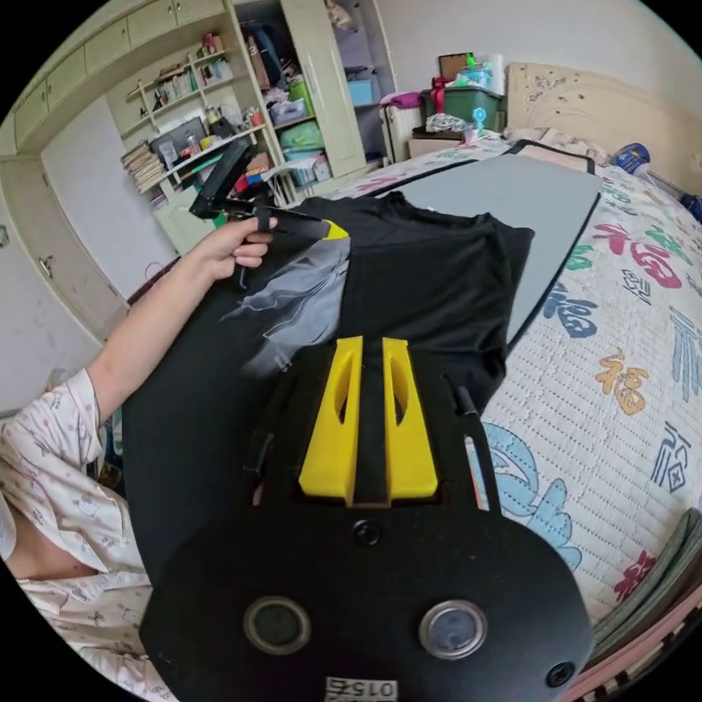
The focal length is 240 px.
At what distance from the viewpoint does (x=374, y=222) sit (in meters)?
0.49

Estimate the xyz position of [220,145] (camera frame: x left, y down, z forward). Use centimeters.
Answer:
(132.1, -197.6, 167.4)

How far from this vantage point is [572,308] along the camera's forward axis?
0.789 ft

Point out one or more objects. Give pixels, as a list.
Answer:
- patterned quilt (647, 340)

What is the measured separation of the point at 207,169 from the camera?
1.90 m

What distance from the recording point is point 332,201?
2.049 feet

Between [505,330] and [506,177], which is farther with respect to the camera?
[506,177]

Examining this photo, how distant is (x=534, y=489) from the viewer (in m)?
0.15

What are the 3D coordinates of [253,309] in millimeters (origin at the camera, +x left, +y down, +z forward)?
(167, -69, 395)

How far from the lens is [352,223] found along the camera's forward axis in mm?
510

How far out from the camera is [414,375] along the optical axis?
93mm

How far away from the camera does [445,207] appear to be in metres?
0.48

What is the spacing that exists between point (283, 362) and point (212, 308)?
25.8 cm

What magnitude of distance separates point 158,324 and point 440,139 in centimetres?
215.2

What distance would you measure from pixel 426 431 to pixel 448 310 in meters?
0.23

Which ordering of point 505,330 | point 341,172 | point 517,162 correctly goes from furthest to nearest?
point 341,172 → point 517,162 → point 505,330

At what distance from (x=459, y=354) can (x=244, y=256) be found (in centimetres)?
33.1

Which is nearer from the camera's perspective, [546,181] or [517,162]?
[546,181]
